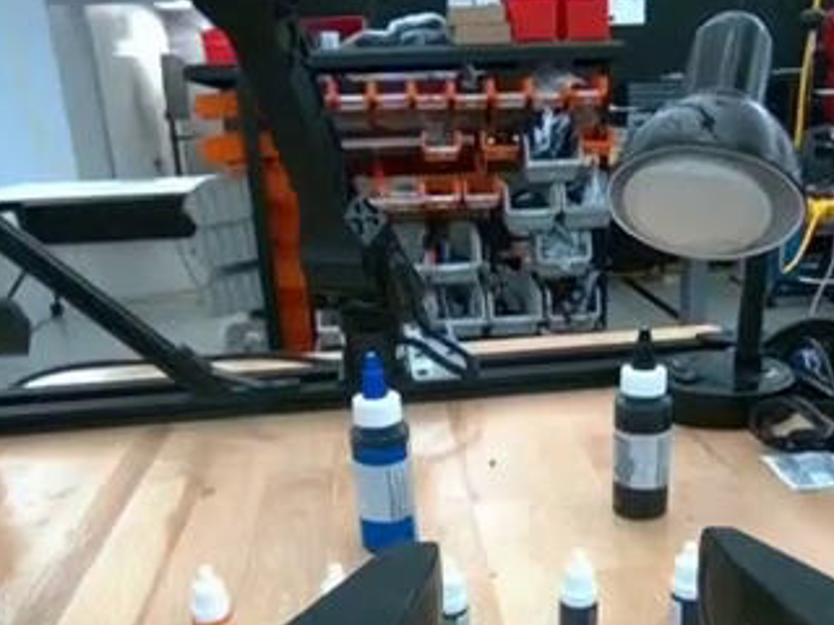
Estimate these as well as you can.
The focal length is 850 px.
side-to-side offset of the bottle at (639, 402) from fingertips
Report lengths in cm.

7.8 centimeters right

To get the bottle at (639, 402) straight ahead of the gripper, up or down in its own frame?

down

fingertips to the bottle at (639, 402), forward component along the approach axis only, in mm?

approximately 388 millimeters

